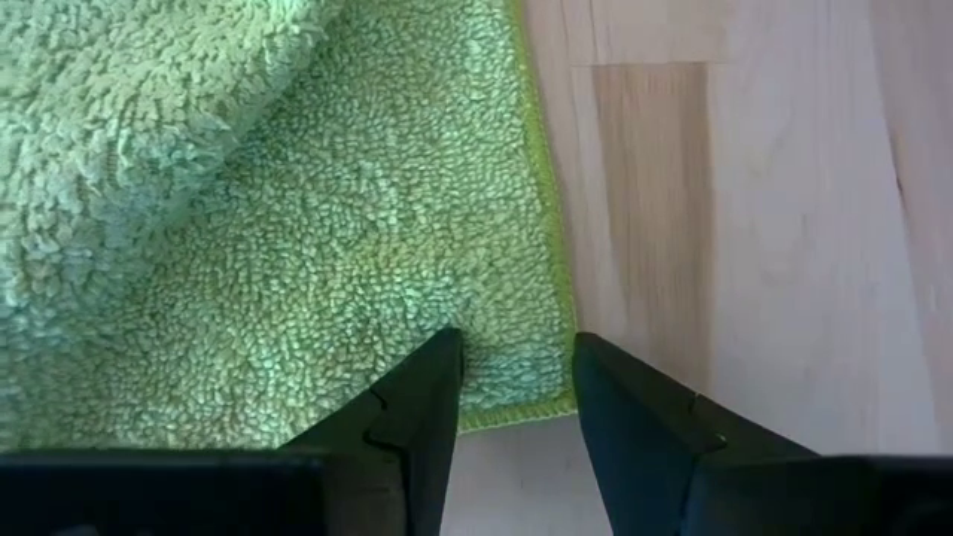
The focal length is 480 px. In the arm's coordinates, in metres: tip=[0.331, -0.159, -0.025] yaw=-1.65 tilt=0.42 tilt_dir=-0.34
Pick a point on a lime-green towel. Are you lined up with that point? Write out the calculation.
Lime-green towel: pixel (279, 201)
Going straight down, the gripper lands at: (525, 356)
Offset right in the picture ≈ -0.054 m
Offset up in the picture ≈ 0.034 m
Picture right, in the arm's axes = (cos(yaw), sin(yaw)) = (cos(-1.65), sin(-1.65)) = (-0.079, -0.997)
Picture up, in the arm's axes = (-sin(yaw), cos(yaw)) = (0.997, -0.079)
Move = offset right × picture right + offset up × picture up = -0.054 × (-0.079, -0.997) + 0.034 × (0.997, -0.079) = (0.038, 0.051) m
New position = tip + move = (0.331, -0.159) + (0.038, 0.051) = (0.369, -0.108) m
Length of the move = √(0.038² + 0.051²) = 0.064 m
Lined up (within 0.02 m)? 0.064 ≥ 0.02, so no
